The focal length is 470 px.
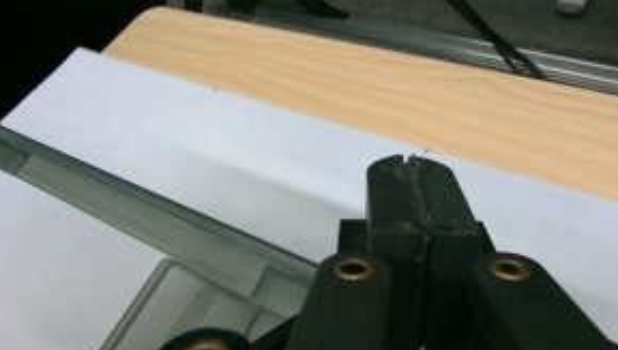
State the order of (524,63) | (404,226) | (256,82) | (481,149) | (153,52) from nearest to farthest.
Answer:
(404,226) < (481,149) < (256,82) < (153,52) < (524,63)

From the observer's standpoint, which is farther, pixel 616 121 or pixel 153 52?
pixel 153 52

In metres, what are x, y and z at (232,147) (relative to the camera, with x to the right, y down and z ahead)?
(-0.057, -0.022, 0.367)

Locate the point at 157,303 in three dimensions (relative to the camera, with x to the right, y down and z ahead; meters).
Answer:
(-0.084, 0.073, 0.275)

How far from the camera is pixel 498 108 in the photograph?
1.091 feet

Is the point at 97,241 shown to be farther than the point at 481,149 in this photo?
Yes

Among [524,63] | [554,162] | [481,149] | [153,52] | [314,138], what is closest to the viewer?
[554,162]

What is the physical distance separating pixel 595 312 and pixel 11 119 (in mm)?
510

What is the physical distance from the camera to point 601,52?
1.067 meters

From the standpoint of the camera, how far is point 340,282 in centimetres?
6.9

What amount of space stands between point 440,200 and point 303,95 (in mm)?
327

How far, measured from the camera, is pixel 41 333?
32.9cm

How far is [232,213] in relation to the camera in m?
0.333

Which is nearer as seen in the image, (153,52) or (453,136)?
(453,136)

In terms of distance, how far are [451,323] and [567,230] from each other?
206mm

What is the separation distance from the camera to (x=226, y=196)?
34.3 centimetres

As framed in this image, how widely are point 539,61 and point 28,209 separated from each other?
111.7cm

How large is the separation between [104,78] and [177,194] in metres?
0.182

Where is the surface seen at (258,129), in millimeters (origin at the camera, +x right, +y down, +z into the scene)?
(-38, -35, 369)

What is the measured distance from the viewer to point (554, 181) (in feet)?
0.945

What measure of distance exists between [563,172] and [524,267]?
25.8 centimetres

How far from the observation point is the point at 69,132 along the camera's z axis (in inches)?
17.29

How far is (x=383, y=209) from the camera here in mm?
87
